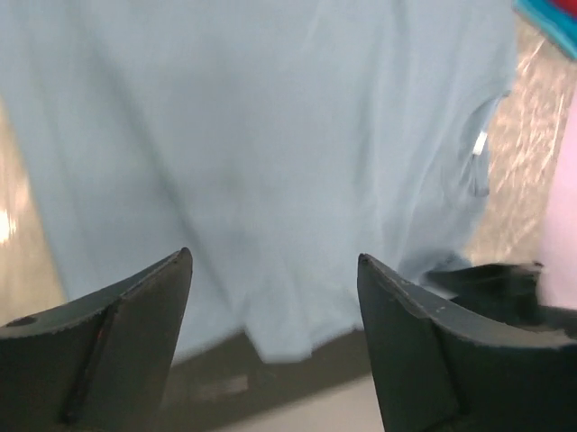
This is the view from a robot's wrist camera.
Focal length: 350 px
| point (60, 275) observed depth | 0.264m |
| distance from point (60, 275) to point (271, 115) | 0.218m |
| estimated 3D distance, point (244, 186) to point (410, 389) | 0.258m |
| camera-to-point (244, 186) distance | 0.326m |
